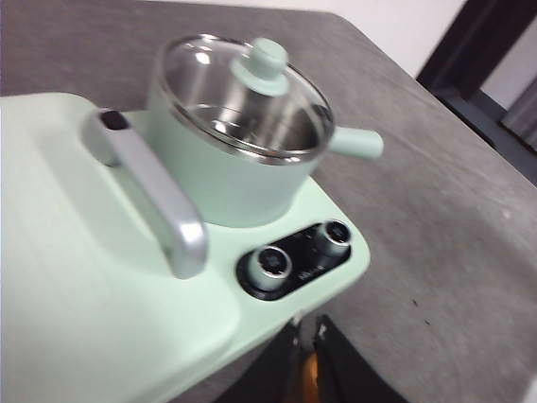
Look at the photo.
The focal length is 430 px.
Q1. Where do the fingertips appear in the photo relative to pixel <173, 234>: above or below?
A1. Below.

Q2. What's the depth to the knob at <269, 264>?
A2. 35.1 cm.

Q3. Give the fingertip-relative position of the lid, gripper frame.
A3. Left: 6.1 cm, then up: 5.3 cm, then forward: 26.8 cm.

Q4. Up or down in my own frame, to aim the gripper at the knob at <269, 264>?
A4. Down.

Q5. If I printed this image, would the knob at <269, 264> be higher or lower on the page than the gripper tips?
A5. Higher.

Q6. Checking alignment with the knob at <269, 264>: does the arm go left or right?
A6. Left.

